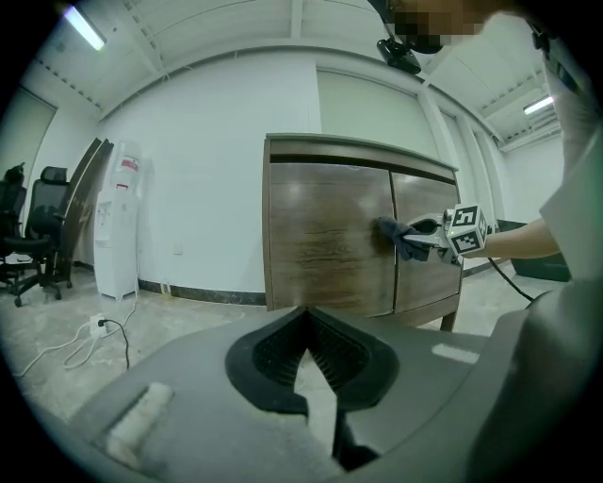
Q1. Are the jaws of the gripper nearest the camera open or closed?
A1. The black jaws look open, with a gap between them that narrows to where their tips meet or nearly meet.

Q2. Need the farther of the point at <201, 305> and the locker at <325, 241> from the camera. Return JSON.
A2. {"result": "point at <201, 305>"}

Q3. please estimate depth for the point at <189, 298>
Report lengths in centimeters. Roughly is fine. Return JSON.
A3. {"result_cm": 82}

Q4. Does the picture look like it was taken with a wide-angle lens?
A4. Yes, it has strong fisheye distortion with dark, rounded corners.

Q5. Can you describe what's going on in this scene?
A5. A person on the right is using a hand-held gripper with black-and-white markers to hold a dark cloth against the front of a brown wooden cabinet. The room has white walls and a grey floor, with a water dispenser and black office chairs on the left. Another gripper with black jaws is in the foreground.

